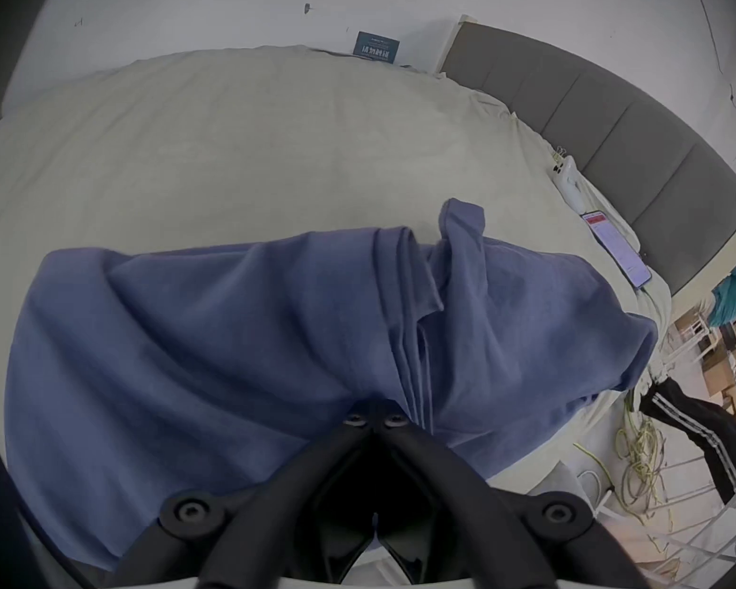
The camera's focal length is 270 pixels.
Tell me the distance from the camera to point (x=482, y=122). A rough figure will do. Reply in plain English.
The z-distance from the camera to point (x=482, y=122) is 438 millimetres.

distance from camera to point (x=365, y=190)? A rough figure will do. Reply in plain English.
Point (x=365, y=190) sits 216 millimetres from the camera.

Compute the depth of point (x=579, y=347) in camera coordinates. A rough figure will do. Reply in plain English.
The camera's distance to point (x=579, y=347) comes out to 137 millimetres.

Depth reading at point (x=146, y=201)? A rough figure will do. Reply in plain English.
Point (x=146, y=201) lies at roughly 147 millimetres from the camera.

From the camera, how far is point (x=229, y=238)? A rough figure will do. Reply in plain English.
In this image, the depth of point (x=229, y=238) is roughly 152 millimetres.

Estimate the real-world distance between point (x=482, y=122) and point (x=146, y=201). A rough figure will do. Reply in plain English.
The estimated distance from point (x=146, y=201) to point (x=482, y=122) is 567 millimetres.

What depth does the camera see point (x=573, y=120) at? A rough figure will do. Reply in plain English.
Along the camera's viewing axis, point (x=573, y=120) is 398 millimetres out.

